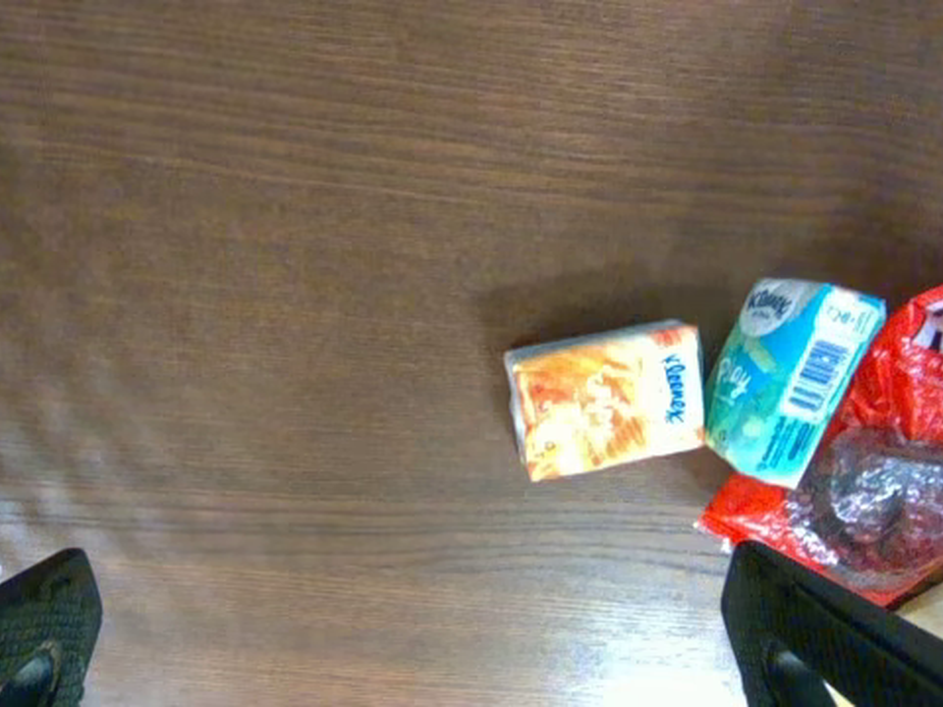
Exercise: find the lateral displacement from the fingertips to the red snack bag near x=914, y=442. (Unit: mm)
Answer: For the red snack bag near x=914, y=442: 202 millimetres right.
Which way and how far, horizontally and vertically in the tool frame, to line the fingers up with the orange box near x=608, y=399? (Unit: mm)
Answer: The alignment correction needed for the orange box near x=608, y=399 in gripper coordinates is 78 millimetres right and 57 millimetres down.
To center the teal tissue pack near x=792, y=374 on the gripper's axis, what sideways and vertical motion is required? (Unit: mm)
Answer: The in-plane displacement from the gripper axis to the teal tissue pack near x=792, y=374 amounts to 138 millimetres right and 36 millimetres down.
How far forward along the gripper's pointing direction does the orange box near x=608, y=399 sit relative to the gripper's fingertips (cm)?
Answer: Around 15.3 centimetres forward.
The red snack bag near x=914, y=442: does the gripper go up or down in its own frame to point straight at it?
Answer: In the tool frame, the vertical direction toward the red snack bag near x=914, y=442 is down.
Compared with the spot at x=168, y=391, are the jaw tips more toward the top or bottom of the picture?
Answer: The jaw tips are nearer the bottom of the picture than the spot at x=168, y=391.
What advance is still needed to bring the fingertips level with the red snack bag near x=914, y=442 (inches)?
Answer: Looks like 5.6 inches.
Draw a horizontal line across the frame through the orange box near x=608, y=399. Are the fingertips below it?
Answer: Yes.
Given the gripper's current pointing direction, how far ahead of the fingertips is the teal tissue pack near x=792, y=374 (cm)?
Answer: Close to 13.5 centimetres.
